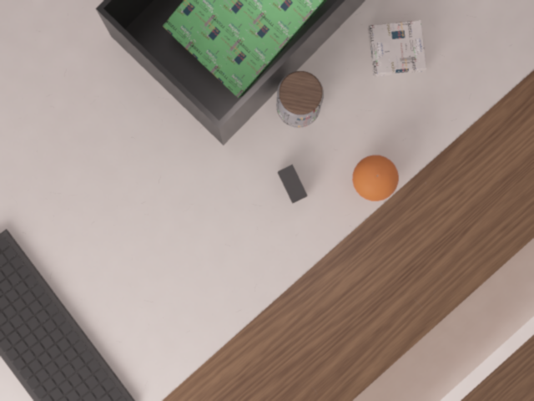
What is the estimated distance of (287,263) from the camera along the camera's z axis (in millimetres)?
2320

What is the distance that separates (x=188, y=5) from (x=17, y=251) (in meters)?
0.485

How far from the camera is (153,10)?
7.704 feet

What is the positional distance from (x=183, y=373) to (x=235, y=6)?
1.957 feet

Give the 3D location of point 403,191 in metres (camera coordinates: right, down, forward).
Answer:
(0.299, -0.019, 3.112)

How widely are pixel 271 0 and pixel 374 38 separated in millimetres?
202

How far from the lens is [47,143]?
7.658 ft

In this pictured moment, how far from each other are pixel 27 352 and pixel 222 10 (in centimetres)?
63.3

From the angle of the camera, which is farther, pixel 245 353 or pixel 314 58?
pixel 245 353

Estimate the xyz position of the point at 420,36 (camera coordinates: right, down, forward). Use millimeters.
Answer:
(252, -268, 2320)

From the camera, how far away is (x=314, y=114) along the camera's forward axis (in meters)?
2.232

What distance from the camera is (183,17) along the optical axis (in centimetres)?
226.0

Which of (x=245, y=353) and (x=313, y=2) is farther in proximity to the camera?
(x=245, y=353)

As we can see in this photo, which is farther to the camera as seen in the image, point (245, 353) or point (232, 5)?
point (245, 353)

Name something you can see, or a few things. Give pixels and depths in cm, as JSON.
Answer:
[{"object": "block", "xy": [292, 184], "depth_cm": 230.1}, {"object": "jar", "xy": [299, 98], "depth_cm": 218.8}]

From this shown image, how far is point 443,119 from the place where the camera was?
2.339 m

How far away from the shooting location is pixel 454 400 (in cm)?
211.5

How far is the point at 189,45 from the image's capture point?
2265mm
